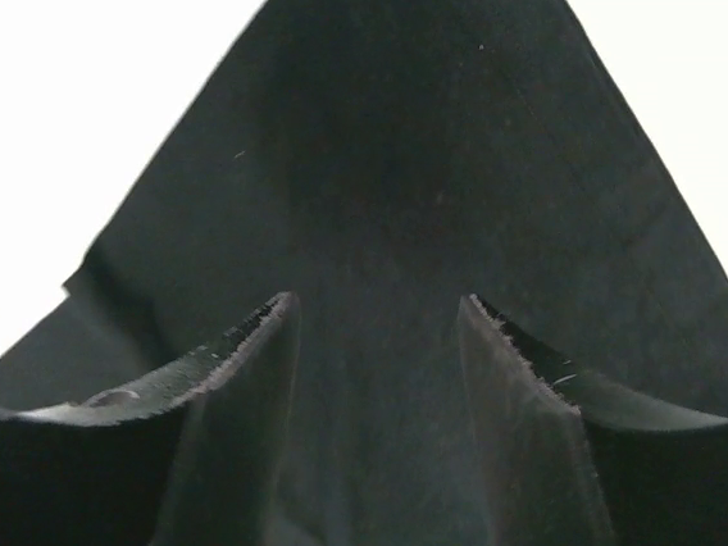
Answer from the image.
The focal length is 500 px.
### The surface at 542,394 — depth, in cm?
7.6 centimeters

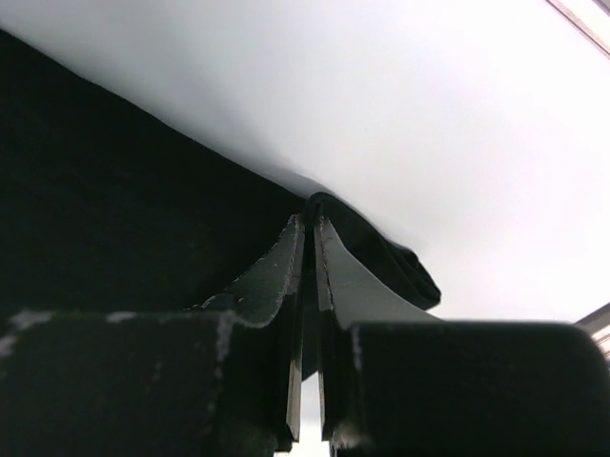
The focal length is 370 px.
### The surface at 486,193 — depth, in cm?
19.5 centimeters

